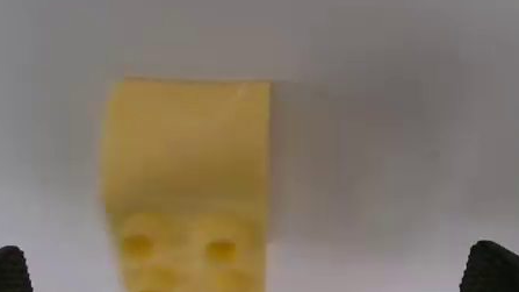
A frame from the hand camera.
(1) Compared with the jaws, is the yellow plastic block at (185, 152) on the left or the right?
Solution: Looks like left.
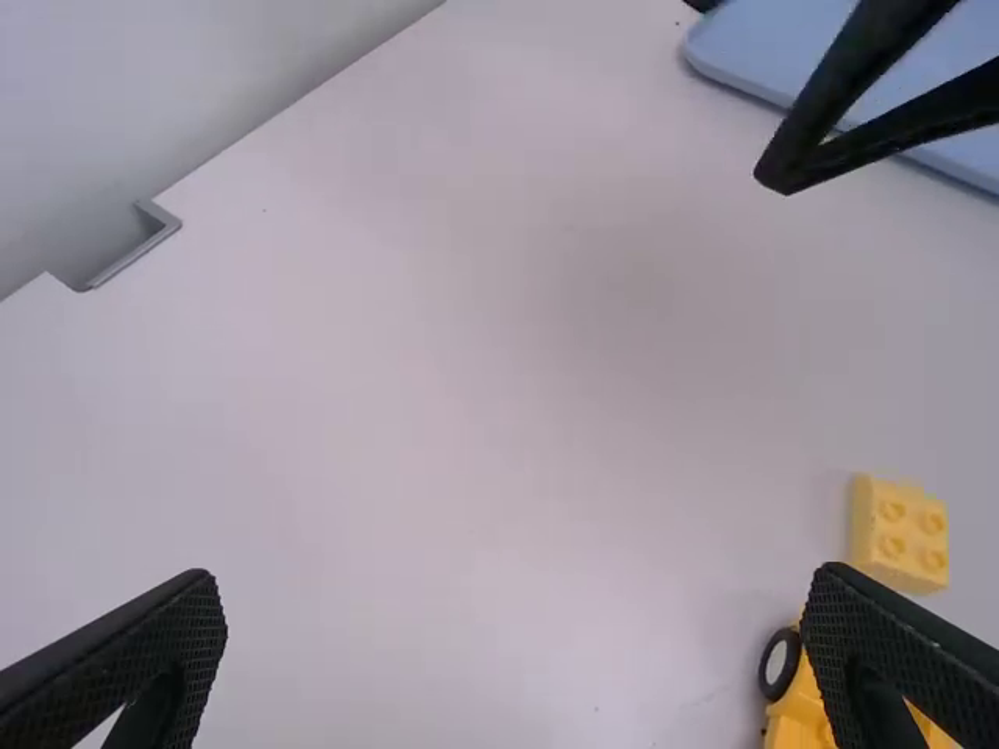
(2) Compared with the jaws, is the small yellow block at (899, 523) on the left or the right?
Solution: Looks like right.
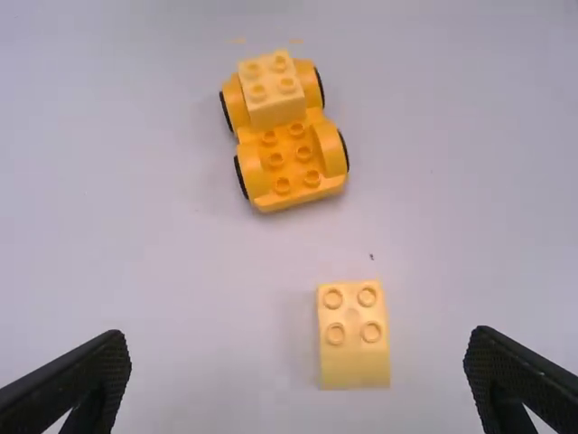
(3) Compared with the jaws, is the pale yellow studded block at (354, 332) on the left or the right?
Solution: Looks like right.
